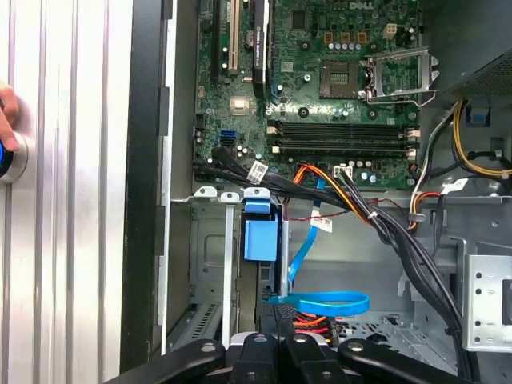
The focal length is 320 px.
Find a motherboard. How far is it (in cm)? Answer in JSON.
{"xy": [285, 78], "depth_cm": 35.1}
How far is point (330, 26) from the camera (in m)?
0.35
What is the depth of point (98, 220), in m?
0.38
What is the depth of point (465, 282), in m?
0.20
